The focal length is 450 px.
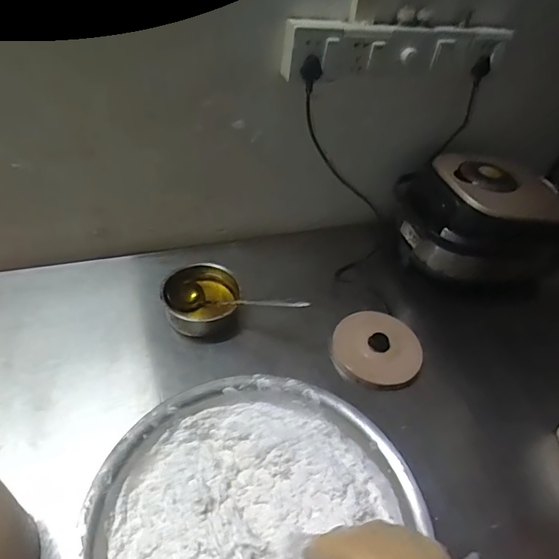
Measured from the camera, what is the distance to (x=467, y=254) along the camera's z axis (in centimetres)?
83.2

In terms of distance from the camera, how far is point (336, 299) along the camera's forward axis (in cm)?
91.5

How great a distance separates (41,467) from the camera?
595mm

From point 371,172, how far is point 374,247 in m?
0.154

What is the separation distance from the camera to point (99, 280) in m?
0.923

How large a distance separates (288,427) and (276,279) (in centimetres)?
41.2

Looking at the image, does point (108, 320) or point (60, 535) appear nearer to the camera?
point (60, 535)

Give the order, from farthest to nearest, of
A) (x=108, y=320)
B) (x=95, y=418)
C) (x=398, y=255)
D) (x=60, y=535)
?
(x=398, y=255) > (x=108, y=320) > (x=95, y=418) > (x=60, y=535)

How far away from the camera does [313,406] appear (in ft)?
2.019

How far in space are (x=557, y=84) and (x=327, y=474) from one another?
101.3 cm

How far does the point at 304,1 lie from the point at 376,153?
28.6 cm

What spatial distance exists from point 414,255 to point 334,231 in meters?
0.169

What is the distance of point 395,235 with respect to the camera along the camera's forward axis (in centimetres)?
91.7

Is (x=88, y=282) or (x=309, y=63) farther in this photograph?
(x=88, y=282)

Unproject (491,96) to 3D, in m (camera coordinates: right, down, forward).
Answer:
(0.478, -0.414, 1.006)

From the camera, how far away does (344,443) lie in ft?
1.966

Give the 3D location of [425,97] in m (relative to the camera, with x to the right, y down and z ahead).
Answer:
(0.270, -0.337, 0.824)

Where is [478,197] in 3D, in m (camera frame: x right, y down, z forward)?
(0.346, -0.142, 0.776)

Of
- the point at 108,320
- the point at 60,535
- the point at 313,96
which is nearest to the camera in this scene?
the point at 60,535

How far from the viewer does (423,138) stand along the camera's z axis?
0.870 m

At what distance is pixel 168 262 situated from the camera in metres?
0.969

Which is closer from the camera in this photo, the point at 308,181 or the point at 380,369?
the point at 380,369

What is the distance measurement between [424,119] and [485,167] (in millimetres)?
147
